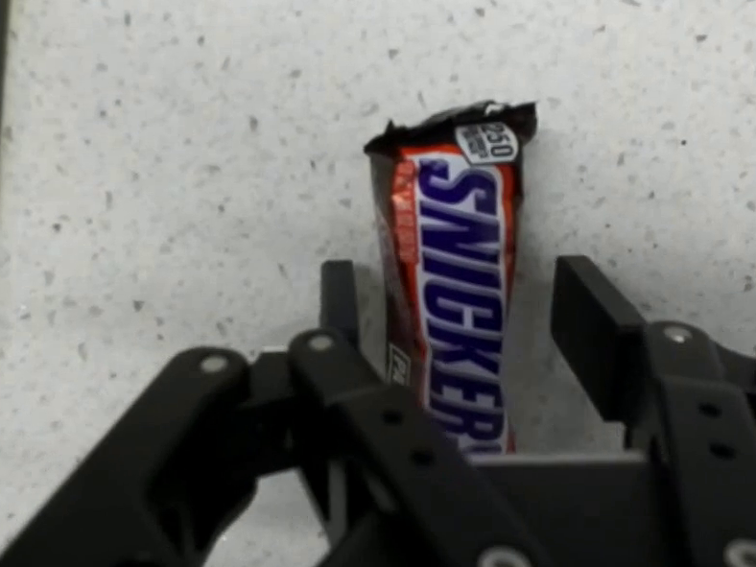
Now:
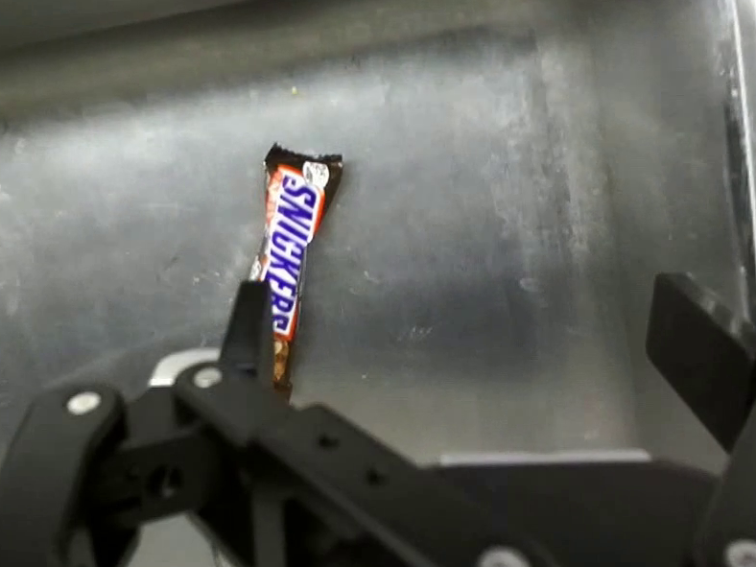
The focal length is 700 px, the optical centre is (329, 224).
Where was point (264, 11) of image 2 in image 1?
out of view
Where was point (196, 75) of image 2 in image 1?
out of view
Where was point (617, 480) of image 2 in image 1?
on the gripper
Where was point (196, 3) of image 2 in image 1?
out of view
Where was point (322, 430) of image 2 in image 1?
on the gripper
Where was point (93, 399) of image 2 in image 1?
on the gripper
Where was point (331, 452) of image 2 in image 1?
on the gripper
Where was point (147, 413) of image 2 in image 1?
on the gripper
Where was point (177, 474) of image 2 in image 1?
on the gripper
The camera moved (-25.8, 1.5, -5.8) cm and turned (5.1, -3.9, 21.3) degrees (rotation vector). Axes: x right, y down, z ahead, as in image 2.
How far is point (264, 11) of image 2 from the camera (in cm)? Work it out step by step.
Match in image 1: out of view, so can't triangulate
Depth: about 33.0 cm
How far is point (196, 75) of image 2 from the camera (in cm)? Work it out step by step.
Match in image 1: out of view, so can't triangulate
Depth: about 34.0 cm
